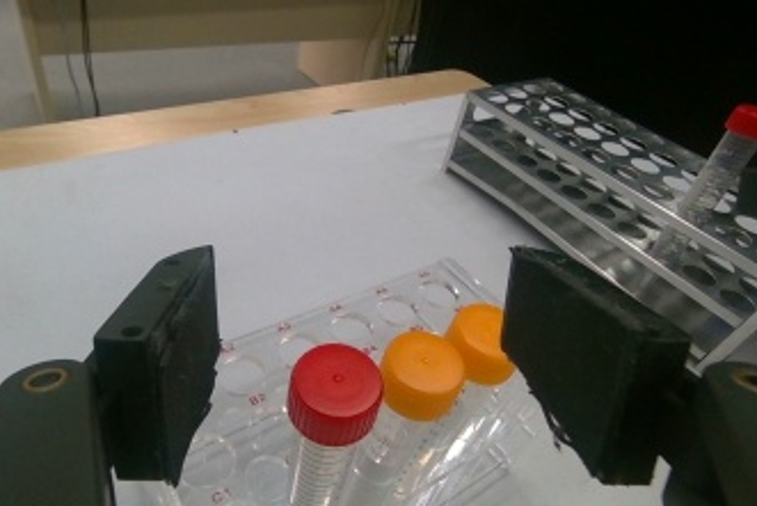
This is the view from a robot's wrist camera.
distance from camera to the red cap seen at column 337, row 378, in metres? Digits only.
0.108
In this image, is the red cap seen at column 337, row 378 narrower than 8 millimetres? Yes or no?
no
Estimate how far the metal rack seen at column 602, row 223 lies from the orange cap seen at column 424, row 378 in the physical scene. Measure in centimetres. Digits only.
27.1
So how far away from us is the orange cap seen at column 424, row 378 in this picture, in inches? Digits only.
4.7
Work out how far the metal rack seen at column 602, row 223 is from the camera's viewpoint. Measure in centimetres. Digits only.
32.6
